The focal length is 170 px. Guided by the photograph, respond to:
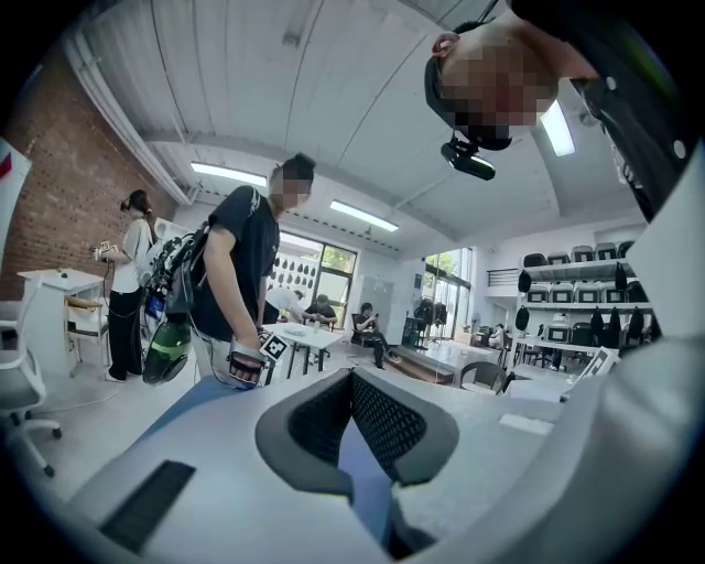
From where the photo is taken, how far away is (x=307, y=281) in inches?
166.15

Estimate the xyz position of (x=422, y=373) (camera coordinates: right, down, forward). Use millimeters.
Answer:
(1300, 1695, 2760)

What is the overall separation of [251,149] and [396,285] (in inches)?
181.89

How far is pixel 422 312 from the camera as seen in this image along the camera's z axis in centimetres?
509.2

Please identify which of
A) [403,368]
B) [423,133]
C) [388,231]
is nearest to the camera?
[423,133]

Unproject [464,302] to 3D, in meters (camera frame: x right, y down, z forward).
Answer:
(4.528, 0.776, 6.028)

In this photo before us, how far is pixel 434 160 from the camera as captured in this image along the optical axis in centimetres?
162.7

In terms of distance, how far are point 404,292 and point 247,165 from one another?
16.366 ft

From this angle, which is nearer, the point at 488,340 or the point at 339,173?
the point at 339,173

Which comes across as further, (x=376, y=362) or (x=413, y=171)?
(x=376, y=362)

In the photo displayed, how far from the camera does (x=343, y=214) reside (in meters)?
3.480

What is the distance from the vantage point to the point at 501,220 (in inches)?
87.85

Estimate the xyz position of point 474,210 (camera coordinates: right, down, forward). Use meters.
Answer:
(2.011, -1.201, 2.281)

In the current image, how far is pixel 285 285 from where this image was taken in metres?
4.006

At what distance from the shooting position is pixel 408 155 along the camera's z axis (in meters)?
1.675

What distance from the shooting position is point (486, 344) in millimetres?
5397

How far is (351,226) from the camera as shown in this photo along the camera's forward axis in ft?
13.086

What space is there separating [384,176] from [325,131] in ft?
3.307

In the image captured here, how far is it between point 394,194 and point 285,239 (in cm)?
290.2

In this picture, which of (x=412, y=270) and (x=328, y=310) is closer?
(x=328, y=310)

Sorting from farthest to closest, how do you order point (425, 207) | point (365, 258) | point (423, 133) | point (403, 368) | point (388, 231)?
point (365, 258) → point (388, 231) → point (403, 368) → point (425, 207) → point (423, 133)

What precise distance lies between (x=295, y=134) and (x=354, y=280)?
349.8cm

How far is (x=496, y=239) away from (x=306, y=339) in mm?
3591
